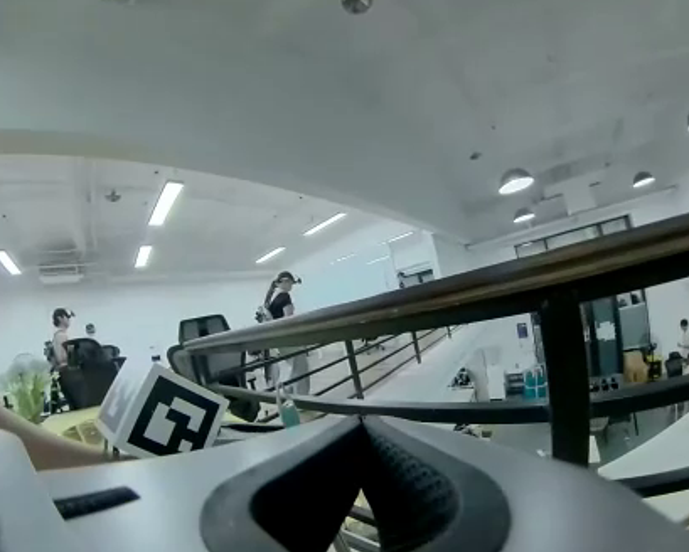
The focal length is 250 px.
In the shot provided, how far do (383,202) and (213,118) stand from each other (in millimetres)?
2145

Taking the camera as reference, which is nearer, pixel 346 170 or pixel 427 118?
pixel 346 170

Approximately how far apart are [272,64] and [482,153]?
11.330ft

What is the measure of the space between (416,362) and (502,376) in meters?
4.089

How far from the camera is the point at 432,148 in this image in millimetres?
3599

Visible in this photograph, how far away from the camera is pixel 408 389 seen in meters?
2.419

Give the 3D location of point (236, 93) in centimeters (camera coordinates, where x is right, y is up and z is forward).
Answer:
(-87.1, 146.6, 175.2)

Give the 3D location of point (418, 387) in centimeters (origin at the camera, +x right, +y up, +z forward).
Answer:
(78.3, -119.0, 248.3)

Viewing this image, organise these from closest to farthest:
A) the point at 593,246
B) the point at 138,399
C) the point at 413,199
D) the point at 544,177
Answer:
1. the point at 138,399
2. the point at 593,246
3. the point at 413,199
4. the point at 544,177

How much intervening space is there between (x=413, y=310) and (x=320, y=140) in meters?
2.466

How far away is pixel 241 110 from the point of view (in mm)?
1797

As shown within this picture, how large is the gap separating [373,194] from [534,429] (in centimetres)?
541.5

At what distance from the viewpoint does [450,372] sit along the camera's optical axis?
325.6 centimetres

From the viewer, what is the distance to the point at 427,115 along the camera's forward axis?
3.015m

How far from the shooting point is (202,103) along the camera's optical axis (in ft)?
5.127

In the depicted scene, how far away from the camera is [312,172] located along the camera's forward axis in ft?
7.708

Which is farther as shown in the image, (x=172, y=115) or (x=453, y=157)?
(x=453, y=157)

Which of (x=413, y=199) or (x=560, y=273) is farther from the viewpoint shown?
(x=413, y=199)

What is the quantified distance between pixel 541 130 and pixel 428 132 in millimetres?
1988

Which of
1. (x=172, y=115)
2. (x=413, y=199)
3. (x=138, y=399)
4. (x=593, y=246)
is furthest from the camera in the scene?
(x=413, y=199)

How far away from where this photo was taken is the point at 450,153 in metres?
3.713

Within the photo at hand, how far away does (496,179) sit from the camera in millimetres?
4370

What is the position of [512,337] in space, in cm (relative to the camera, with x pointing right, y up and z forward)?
(424.5, -151.4, 554.5)
